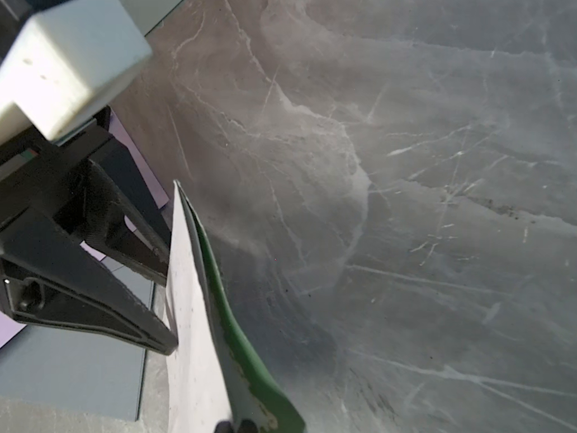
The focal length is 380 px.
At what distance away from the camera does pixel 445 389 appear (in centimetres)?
17.6

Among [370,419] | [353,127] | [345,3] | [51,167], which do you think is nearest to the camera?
[51,167]

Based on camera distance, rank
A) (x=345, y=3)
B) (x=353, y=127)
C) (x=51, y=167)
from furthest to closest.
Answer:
(x=345, y=3) → (x=353, y=127) → (x=51, y=167)

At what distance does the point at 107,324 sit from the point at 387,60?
0.682 feet

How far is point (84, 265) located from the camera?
0.145 meters

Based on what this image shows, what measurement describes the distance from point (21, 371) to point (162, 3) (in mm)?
290

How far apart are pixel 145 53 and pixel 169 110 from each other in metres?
0.171

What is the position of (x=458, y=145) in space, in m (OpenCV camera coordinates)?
(0.086, -0.034, 0.211)

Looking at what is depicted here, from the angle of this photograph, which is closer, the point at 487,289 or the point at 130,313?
the point at 130,313

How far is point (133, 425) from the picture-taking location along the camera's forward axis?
20.5 centimetres

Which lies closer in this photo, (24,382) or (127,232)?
(127,232)

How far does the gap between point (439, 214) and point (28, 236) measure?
188mm

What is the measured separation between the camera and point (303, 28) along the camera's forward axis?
26.3cm

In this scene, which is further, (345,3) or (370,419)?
(345,3)

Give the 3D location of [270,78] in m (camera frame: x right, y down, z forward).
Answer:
(-0.014, -0.087, 0.257)

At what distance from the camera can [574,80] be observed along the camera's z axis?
0.680 ft

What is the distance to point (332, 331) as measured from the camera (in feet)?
0.642

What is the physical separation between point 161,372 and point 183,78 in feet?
0.640

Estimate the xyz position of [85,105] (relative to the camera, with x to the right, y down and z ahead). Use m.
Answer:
(-0.056, -0.028, 0.096)

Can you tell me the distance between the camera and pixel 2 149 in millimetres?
142

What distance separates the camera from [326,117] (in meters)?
0.236

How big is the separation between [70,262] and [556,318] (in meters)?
0.205

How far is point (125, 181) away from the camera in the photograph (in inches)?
6.71
